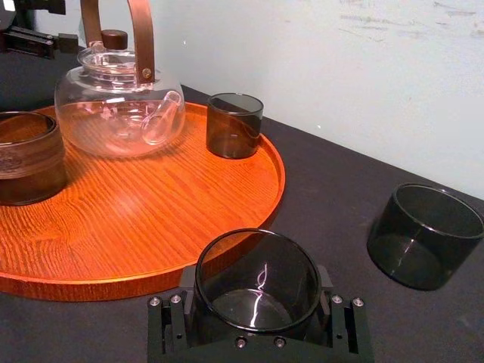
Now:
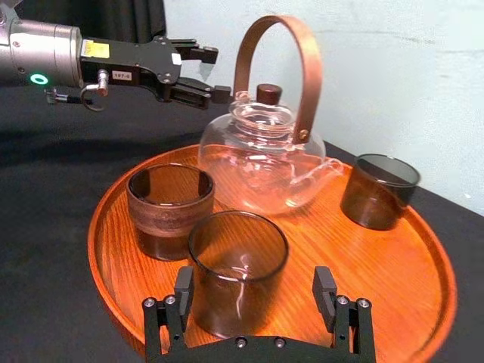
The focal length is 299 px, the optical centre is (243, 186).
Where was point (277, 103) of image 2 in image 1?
[124, 48]
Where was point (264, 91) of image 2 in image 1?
[108, 35]
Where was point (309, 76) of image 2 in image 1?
[136, 13]
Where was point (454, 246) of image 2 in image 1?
[300, 164]
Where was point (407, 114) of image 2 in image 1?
[266, 60]
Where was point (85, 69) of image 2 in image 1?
out of view
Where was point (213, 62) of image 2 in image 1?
[62, 12]
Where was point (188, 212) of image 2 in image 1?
[27, 150]
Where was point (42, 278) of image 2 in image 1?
out of view
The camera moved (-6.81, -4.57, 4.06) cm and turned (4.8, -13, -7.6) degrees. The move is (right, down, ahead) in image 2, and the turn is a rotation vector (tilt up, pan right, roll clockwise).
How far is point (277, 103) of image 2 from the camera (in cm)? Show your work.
Same point in image 1: (124, 48)
Lens distortion: small
Corrected for the turn = (124, 48) rotated by (-4.8, 13, 7.6) degrees = (215, 75)
Parallax in x = 215 - 277 = -62 px
Pixels from centre = 215 - 243 = -28 px
Depth = (focal length * move right - pixels from centre * move ahead) / parallax = (299 * (-6.81) - (-28) * 4.06) / (-62) = (-2036.19 - (-113.68)) / (-62) = -1922.51 / (-62) = 31.0 cm
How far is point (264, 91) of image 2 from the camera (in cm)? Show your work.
Same point in image 1: (108, 35)
Lens distortion: small
Corrected for the turn = (108, 35) rotated by (-4.8, 13, 7.6) degrees = (203, 63)
Parallax in x = 203 - 264 = -61 px
Pixels from centre = 203 - 243 = -40 px
Depth = (focal length * move right - pixels from centre * move ahead) / parallax = (299 * (-6.81) - (-40) * 4.06) / (-61) = (-2036.19 - (-162.4)) / (-61) = -1873.79 / (-61) = 30.7 cm
